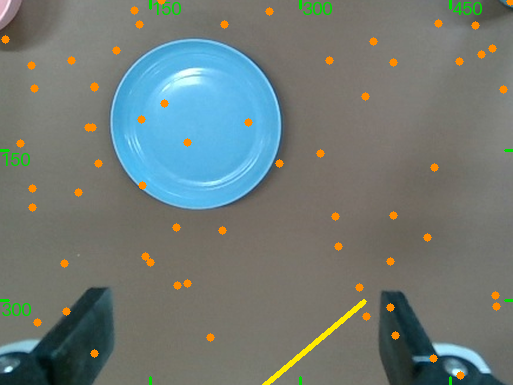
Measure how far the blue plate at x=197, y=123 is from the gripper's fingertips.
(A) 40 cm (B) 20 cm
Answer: (A)
